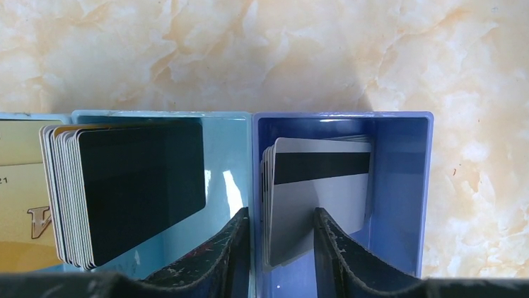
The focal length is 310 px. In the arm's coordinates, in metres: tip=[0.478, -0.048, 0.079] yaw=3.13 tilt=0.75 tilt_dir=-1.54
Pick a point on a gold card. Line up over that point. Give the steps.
Gold card: at (15, 139)
Spot straight below the gripper: (284, 214)
Gap right in the picture ≈ -0.121 m
Gap up in the picture ≈ 0.035 m
Picture right, in the arm's axes = (cos(yaw), sin(yaw)) = (cos(3.13), sin(3.13)) = (-1.000, 0.012)
Picture up, in the arm's axes = (-sin(yaw), cos(yaw)) = (-0.012, -1.000)
Move = gap right × picture right + gap up × picture up = -0.121 × (-1.000, 0.012) + 0.035 × (-0.012, -1.000) = (0.121, -0.036) m
Target = tip + move = (0.478, -0.048) + (0.121, -0.036) = (0.599, -0.084) m
Distance to move = √(0.121² + (-0.036)²) = 0.126 m
Lined up before moving (within 0.02 m)? 0.126 ≥ 0.02, so no
